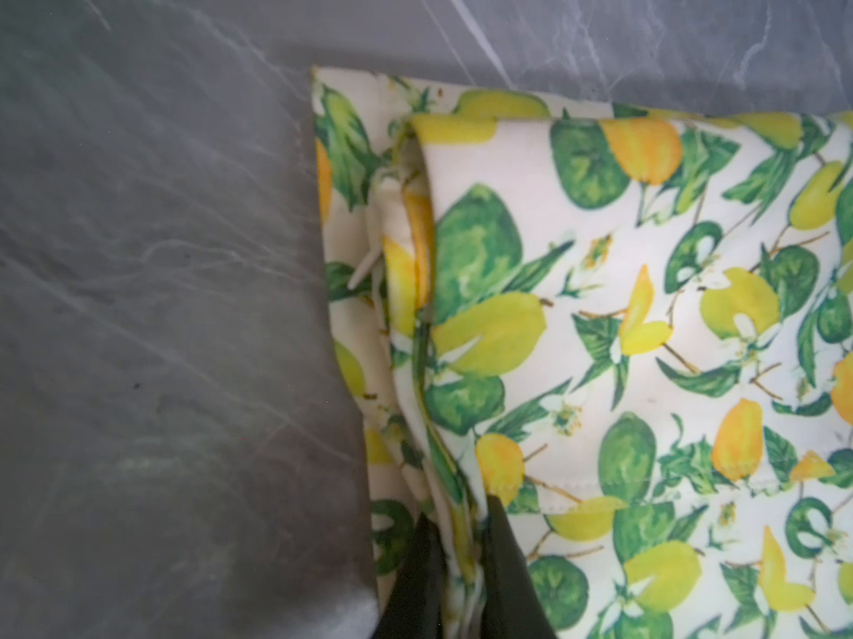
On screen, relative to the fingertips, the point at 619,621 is lower.
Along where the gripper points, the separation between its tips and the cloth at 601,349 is 18 millimeters.
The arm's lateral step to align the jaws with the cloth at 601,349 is 36 millimeters to the right.
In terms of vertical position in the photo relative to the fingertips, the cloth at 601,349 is further up.
